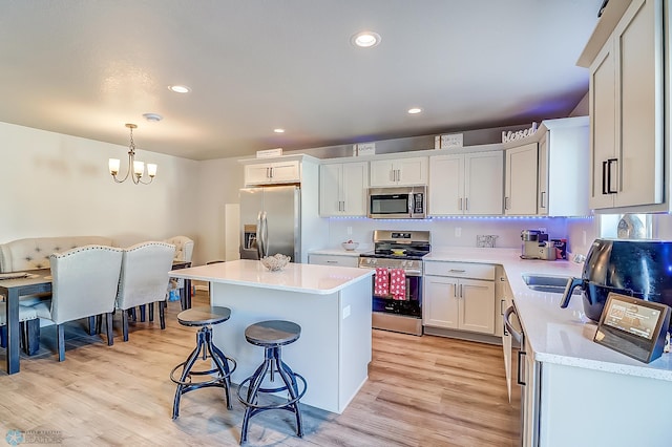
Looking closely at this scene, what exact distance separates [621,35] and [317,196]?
12.2 feet

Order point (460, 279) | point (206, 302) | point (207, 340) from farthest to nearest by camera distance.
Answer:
point (206, 302) → point (460, 279) → point (207, 340)

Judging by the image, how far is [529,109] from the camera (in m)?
3.25

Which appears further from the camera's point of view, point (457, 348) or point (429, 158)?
point (429, 158)

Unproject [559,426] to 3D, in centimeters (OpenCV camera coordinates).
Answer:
(74, 67, 107)

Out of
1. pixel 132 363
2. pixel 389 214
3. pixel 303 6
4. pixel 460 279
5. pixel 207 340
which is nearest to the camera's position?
pixel 303 6

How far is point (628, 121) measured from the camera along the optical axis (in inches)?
46.6

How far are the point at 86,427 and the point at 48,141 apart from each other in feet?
12.4

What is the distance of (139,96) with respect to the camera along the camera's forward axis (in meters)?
2.87

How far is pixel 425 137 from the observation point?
4348 mm

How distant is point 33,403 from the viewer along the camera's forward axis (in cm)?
234

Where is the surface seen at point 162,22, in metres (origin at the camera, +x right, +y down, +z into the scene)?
(-0.96, -1.11, 1.80)

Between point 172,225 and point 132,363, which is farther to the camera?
point 172,225

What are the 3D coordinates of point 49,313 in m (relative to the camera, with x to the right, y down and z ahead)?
(-2.73, 0.86, 3.11)

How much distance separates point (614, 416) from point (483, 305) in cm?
252

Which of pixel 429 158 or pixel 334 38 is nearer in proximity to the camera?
pixel 334 38

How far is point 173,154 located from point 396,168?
387 centimetres

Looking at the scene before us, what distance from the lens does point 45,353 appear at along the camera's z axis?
3.25 m

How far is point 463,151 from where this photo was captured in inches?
150

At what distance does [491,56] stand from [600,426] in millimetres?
2115

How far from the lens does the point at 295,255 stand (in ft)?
14.1

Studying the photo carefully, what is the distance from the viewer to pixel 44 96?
2887 millimetres

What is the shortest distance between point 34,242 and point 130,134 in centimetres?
172
